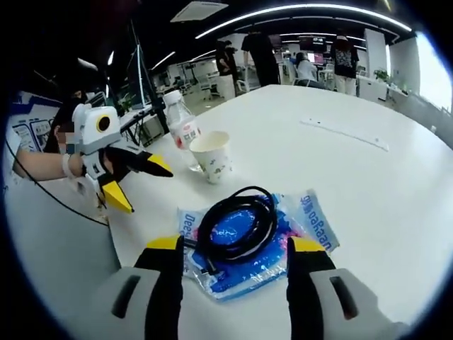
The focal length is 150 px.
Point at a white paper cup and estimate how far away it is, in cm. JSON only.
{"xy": [209, 155], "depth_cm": 23.3}
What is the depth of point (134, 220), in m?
0.253
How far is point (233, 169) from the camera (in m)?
0.308
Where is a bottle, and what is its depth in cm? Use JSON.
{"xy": [181, 123], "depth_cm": 25.8}
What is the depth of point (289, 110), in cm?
50.3
